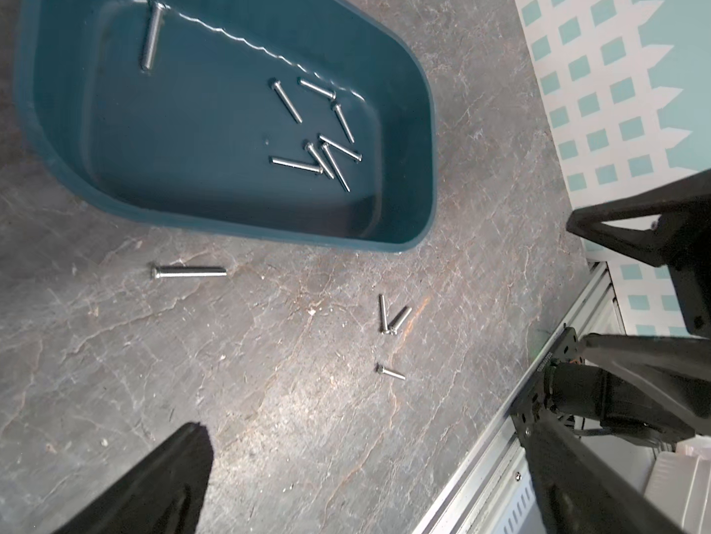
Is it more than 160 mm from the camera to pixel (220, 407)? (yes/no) Yes.
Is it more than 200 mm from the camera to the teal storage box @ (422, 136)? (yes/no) Yes.
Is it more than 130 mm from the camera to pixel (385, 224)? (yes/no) Yes.
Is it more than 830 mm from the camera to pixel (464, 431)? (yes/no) No.
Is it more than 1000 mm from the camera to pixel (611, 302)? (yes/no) No.
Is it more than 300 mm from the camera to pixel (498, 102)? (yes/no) Yes.
